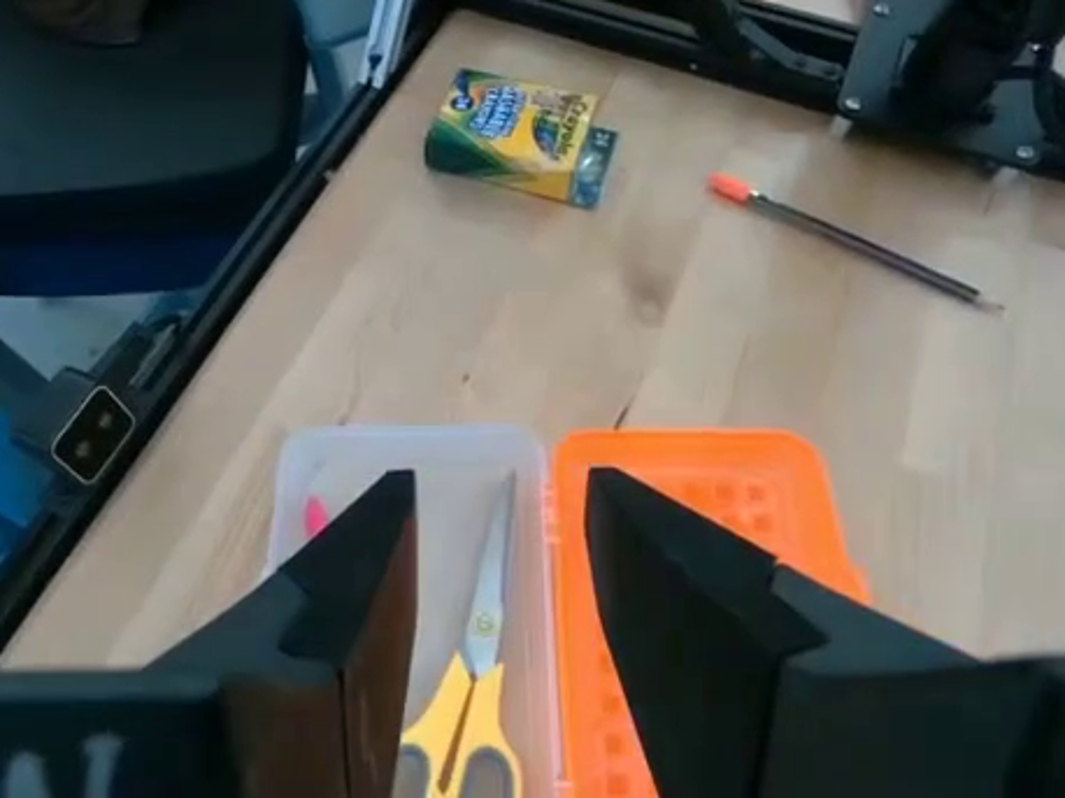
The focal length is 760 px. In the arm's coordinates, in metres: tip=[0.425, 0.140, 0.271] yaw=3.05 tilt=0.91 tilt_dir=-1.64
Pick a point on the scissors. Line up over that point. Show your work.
Scissors: pixel (454, 747)
Going straight down, the gripper lands at: (478, 737)
Gap right in the picture ≈ -0.011 m
Gap up in the picture ≈ -0.004 m
Picture right, in the arm's axes = (cos(yaw), sin(yaw)) = (cos(3.05), sin(3.05)) = (-0.996, 0.091)
Picture up, in the arm's axes = (-sin(yaw), cos(yaw)) = (-0.091, -0.996)
Move = gap right * picture right + gap up * picture up = -0.011 * (-0.996, 0.091) + (-0.004) * (-0.091, -0.996) = (0.011, 0.003) m
Goal = tip + move = (0.425, 0.140) + (0.011, 0.003) = (0.436, 0.143) m
Distance to move = sqrt(0.011^2 + 0.003^2) = 0.011 m
Already lined up (within 0.02 m)? 0.011 < 0.02, so yes
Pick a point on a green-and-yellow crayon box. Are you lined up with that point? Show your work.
Green-and-yellow crayon box: pixel (517, 138)
Going straight down, the gripper lands at: (478, 737)
Gap right in the picture ≈ 0.034 m
Gap up in the picture ≈ 0.341 m
Picture right, in the arm's axes = (cos(yaw), sin(yaw)) = (cos(3.05), sin(3.05)) = (-0.996, 0.091)
Picture up, in the arm's axes = (-sin(yaw), cos(yaw)) = (-0.091, -0.996)
Move = gap right * picture right + gap up * picture up = 0.034 * (-0.996, 0.091) + 0.341 * (-0.091, -0.996) = (-0.065, -0.337) m
Goal = tip + move = (0.425, 0.140) + (-0.065, -0.337) = (0.360, -0.197) m
Distance to move = sqrt((-0.065)^2 + (-0.337)^2) = 0.343 m
Lined up (within 0.02 m)? 0.343 >= 0.02, so no
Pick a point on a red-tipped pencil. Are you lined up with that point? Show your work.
Red-tipped pencil: pixel (728, 184)
Going straight down, the gripper lands at: (478, 737)
Gap right in the picture ≈ 0.173 m
Gap up in the picture ≈ 0.326 m
Picture right, in the arm's axes = (cos(yaw), sin(yaw)) = (cos(3.05), sin(3.05)) = (-0.996, 0.091)
Picture up, in the arm's axes = (-sin(yaw), cos(yaw)) = (-0.091, -0.996)
Move = gap right * picture right + gap up * picture up = 0.173 * (-0.996, 0.091) + 0.326 * (-0.091, -0.996) = (-0.202, -0.309) m
Goal = tip + move = (0.425, 0.140) + (-0.202, -0.309) = (0.223, -0.169) m
Distance to move = sqrt((-0.202)^2 + (-0.309)^2) = 0.369 m
Lined up (within 0.02 m)? 0.369 >= 0.02, so no
